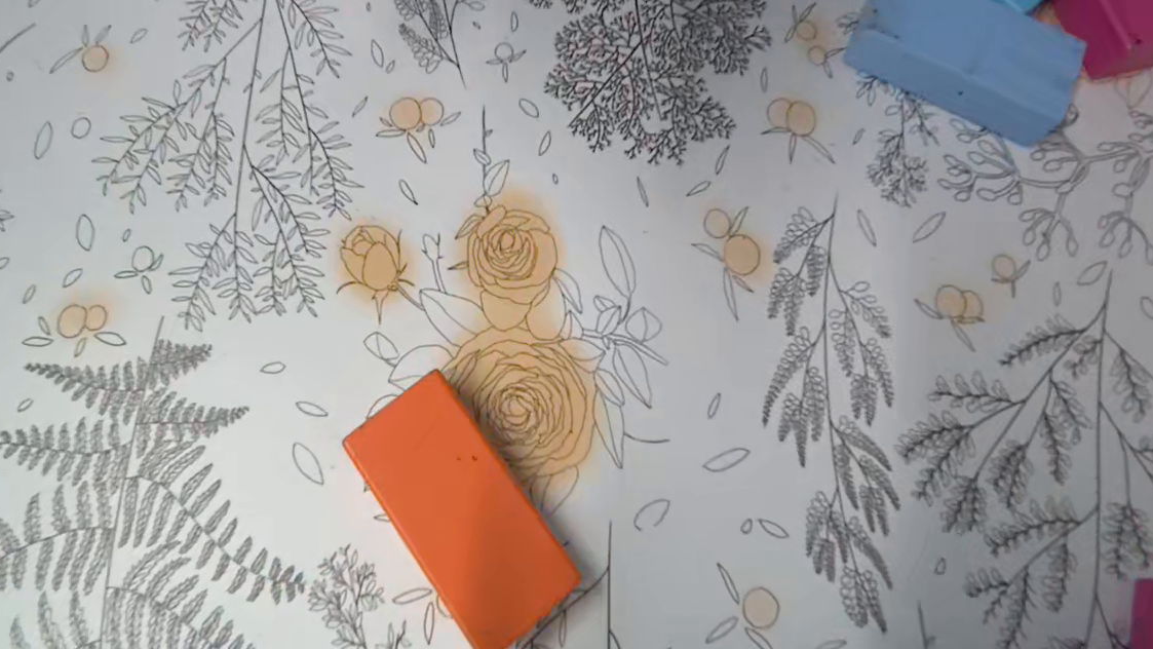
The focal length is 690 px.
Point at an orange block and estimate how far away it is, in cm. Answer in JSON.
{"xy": [500, 571], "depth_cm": 16.2}
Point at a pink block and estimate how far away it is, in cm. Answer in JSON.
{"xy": [1122, 1], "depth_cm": 20.9}
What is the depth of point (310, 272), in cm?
19.6
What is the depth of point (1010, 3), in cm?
21.2
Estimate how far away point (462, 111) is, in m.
0.211
